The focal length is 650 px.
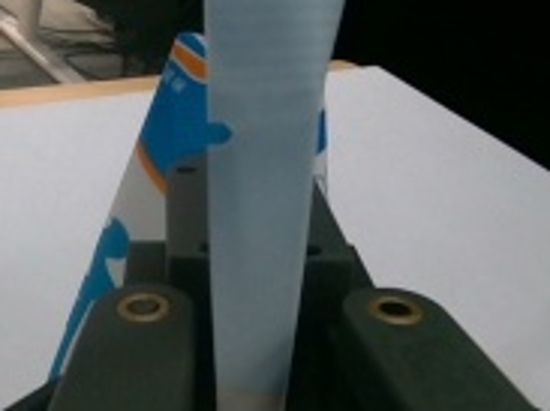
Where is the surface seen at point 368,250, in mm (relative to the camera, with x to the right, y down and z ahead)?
(52, 26, 386)

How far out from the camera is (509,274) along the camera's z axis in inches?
16.69

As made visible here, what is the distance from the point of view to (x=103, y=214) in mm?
319

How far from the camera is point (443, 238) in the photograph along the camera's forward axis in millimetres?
431

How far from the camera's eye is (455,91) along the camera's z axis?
1.336 metres

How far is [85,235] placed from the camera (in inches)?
11.86

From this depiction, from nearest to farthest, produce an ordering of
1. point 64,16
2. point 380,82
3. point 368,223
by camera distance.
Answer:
1. point 368,223
2. point 380,82
3. point 64,16

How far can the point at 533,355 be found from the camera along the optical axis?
36.1 centimetres

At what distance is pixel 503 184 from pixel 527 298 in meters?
0.155

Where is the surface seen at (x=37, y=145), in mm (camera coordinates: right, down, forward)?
(-131, -34, 349)

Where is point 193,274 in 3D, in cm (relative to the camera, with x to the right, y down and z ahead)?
(-1.1, 0.9, 8.5)

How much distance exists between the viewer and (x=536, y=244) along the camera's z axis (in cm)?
47.2

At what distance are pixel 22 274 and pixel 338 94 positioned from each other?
371 mm

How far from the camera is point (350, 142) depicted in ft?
1.648

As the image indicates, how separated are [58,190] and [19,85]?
60.07 inches

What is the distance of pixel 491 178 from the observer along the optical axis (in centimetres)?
54.0

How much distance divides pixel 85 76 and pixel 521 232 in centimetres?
160.8

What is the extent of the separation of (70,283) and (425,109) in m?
0.435

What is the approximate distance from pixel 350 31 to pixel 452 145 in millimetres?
1023

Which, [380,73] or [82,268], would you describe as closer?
[82,268]

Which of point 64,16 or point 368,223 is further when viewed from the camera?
point 64,16

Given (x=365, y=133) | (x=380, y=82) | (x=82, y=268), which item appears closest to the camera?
(x=82, y=268)

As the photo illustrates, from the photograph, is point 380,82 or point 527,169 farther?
point 380,82
